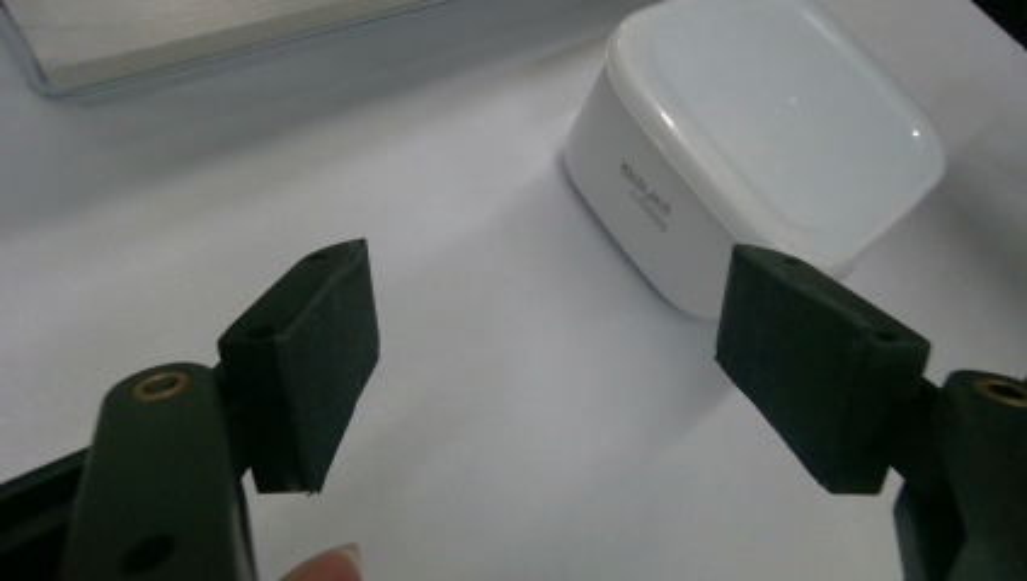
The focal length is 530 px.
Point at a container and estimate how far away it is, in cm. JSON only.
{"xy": [749, 139], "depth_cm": 17.5}
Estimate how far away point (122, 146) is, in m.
0.18
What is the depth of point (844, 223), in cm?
17.1
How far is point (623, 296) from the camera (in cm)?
21.3
